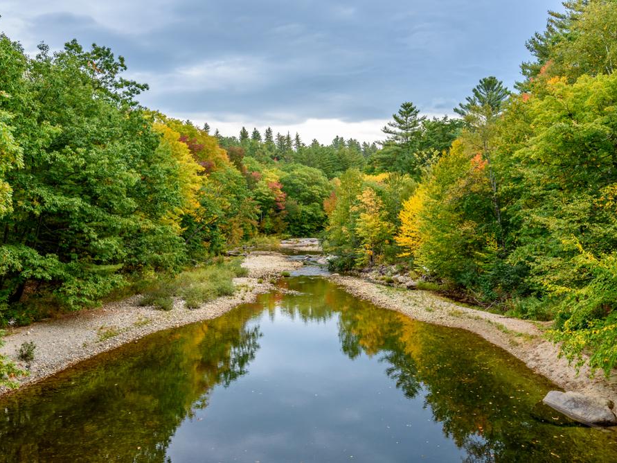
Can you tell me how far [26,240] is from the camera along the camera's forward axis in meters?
16.9

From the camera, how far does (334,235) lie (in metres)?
44.0

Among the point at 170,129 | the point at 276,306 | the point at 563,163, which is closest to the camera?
the point at 563,163

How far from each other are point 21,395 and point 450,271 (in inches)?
937

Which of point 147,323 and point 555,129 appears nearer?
point 555,129

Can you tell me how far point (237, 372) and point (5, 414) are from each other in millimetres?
7358

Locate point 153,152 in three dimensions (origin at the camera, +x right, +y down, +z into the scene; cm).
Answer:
(-893, -456, 2341)

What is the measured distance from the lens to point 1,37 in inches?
670

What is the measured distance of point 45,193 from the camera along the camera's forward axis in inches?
584

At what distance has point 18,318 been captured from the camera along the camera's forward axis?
1637 cm

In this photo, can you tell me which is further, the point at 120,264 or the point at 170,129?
the point at 170,129

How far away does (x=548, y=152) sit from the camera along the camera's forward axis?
54.5ft

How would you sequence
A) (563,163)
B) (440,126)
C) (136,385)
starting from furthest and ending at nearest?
(440,126) → (563,163) → (136,385)

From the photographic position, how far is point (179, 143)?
3392cm

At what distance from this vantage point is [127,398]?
42.4 ft

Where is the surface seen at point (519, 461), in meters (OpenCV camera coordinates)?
(5.04, 5.48, 9.92)

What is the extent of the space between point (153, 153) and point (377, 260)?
23468 millimetres

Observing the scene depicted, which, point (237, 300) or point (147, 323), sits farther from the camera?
point (237, 300)

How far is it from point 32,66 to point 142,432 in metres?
16.6

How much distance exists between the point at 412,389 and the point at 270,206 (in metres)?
57.7

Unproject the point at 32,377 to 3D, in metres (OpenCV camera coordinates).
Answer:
(-9.21, 4.86, 13.48)

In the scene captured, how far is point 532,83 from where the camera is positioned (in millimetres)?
28614

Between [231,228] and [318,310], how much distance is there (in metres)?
22.1
